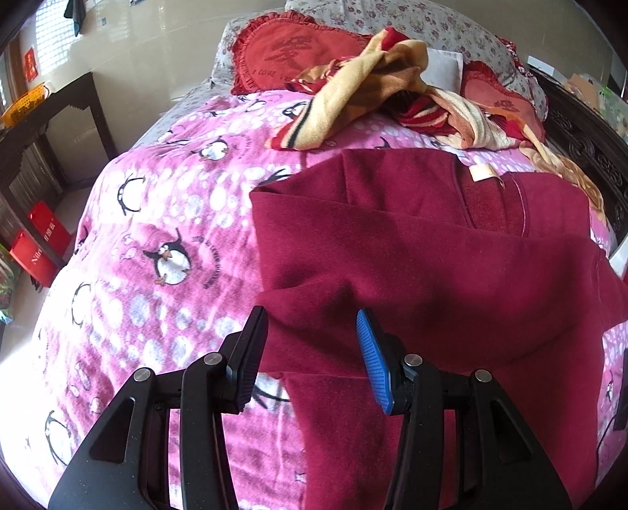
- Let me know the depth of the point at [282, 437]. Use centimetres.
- ~12.4 cm.
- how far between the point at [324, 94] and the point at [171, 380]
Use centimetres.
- ~25.4 cm.
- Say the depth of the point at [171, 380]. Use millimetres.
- ~68 mm.
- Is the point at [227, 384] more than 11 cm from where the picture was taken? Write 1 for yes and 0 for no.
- 0
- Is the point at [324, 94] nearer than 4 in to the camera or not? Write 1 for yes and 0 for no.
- 0
